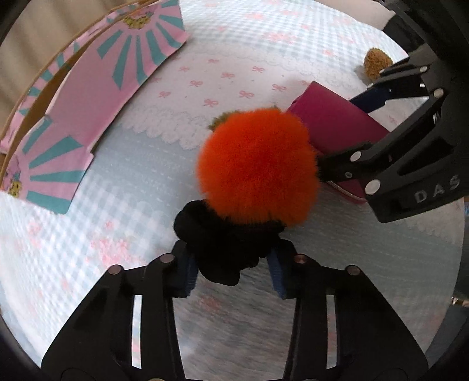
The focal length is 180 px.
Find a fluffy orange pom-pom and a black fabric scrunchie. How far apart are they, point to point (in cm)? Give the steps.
Fluffy orange pom-pom: at (258, 170), depth ≈ 8.4 cm
Black fabric scrunchie: at (223, 248), depth ≈ 9.2 cm
Gap across the image ≈ 4.4 cm
Depth gap = 9.2 − 8.4 = 0.8 cm
Straight-line distance = √(gap across the image² + depth gap²) = √(4.4² + 0.8²) = 4.5 cm
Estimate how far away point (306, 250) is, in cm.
12.0
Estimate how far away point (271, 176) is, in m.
0.08
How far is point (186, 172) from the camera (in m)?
0.15
